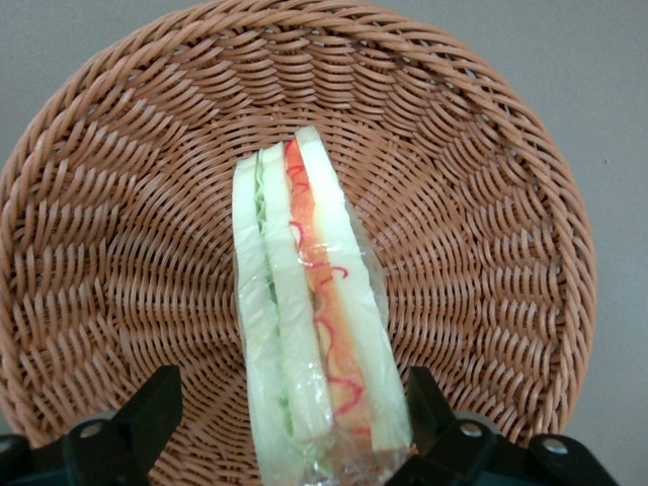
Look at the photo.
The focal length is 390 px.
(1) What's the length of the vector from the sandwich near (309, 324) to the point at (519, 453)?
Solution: 6.9 cm
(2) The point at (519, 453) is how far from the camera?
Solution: 10.2 cm
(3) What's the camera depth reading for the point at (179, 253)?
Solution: 22.5 cm
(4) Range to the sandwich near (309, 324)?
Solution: 13.1 cm
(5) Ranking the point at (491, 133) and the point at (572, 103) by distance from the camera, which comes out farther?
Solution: the point at (572, 103)
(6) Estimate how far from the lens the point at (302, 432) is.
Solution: 11.7 cm
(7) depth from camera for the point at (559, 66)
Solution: 23.1 cm
